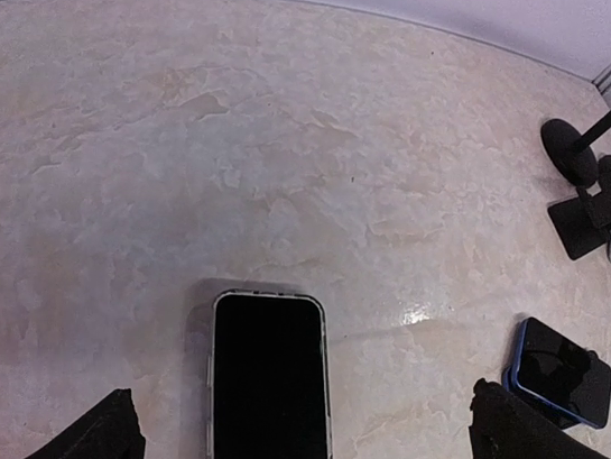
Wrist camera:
- Estimate how far from the lens the spot at (427,9) is. [inches] Leave out the unit.
= 20.1
- If I drew a straight line from the spot at (139,413) to the spot at (422,90), how long would it be, in inches? Leave out the unit.
= 16.6
- Between the spot at (449,376) and the spot at (230,315), which is at greater depth?
= spot at (449,376)
- I'd like the distance from the camera to the spot at (463,63). [inches] Leave out the unit.
= 19.1
